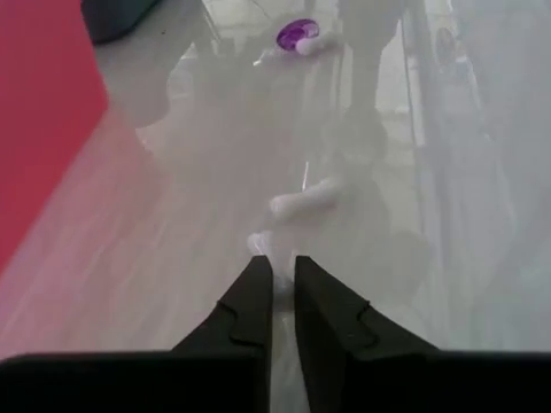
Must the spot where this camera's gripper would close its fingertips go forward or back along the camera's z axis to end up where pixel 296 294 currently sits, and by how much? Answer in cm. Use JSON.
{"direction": "back", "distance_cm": 2.0}

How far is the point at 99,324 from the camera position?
0.108 meters

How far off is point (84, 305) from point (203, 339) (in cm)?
7.1

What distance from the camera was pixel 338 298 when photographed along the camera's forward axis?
79 millimetres

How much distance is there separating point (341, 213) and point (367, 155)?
0.097 ft

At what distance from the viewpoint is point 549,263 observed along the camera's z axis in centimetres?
10.7

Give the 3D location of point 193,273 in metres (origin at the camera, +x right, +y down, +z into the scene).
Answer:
(-0.026, 0.021, 0.116)

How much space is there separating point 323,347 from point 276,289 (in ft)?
0.058

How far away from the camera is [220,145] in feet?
0.509

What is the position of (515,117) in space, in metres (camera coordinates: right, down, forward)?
(0.091, -0.034, 0.147)

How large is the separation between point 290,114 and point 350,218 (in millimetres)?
62

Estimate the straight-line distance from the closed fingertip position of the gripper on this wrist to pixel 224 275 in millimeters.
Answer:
19

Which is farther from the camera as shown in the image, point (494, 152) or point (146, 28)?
point (146, 28)

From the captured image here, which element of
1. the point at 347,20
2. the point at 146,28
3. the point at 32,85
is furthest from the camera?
the point at 146,28

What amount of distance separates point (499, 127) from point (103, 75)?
0.199 metres

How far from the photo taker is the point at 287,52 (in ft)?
0.650

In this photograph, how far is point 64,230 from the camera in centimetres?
13.4

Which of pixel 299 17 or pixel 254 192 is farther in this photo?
pixel 299 17

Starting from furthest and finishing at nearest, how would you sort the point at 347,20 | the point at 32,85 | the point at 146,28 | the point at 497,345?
the point at 146,28
the point at 347,20
the point at 32,85
the point at 497,345

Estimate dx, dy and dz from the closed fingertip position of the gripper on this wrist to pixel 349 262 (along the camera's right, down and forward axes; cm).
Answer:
(2.0, -0.3, 0.3)

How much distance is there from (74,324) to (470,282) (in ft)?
0.380

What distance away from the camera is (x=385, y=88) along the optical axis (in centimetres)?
16.8

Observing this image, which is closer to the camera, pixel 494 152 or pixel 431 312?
pixel 431 312

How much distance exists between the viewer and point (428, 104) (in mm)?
157

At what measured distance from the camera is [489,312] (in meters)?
0.100

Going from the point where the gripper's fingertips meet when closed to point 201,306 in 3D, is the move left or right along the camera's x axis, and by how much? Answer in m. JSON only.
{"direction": "left", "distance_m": 0.024}

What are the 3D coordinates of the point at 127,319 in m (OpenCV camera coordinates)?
(-0.044, 0.034, 0.108)
